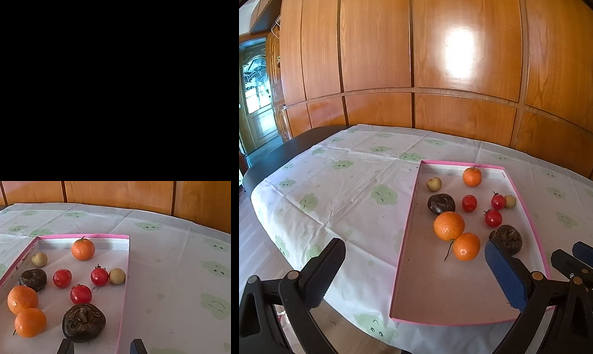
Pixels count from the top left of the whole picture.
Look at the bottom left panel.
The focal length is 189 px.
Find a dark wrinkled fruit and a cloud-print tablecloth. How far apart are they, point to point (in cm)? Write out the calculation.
Dark wrinkled fruit: pixel (83, 322), depth ≈ 20.1 cm
Cloud-print tablecloth: pixel (213, 294), depth ≈ 25.8 cm
Offset across the image ≈ 19.7 cm
Depth offset = 25.8 - 20.1 = 5.7 cm
Total distance = √(offset across the image² + depth offset²) = √(19.7² + 5.7²) = 20.5 cm
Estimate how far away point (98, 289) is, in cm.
27.1
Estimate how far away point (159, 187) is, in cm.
43.7
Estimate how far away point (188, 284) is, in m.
0.28
